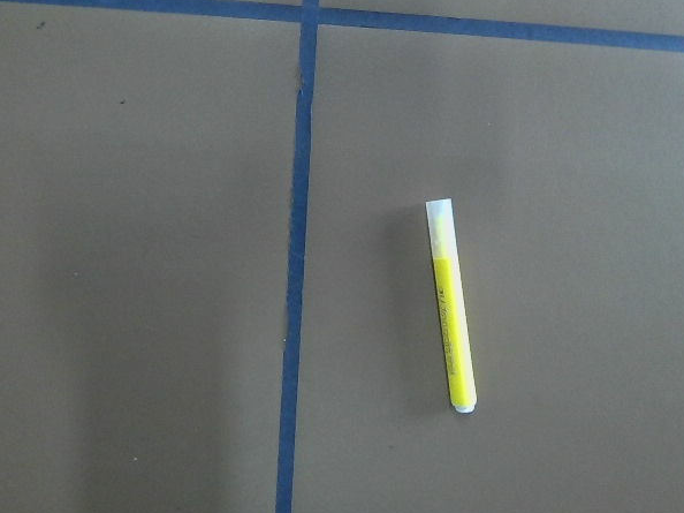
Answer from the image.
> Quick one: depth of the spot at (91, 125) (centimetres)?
Looks like 32.3 centimetres.
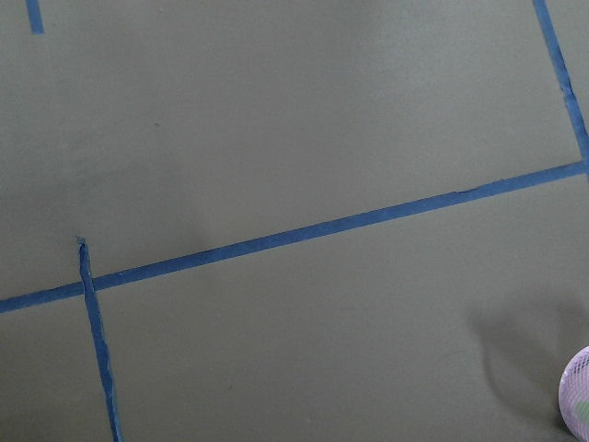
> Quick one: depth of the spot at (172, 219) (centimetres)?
Looks like 33.3 centimetres.
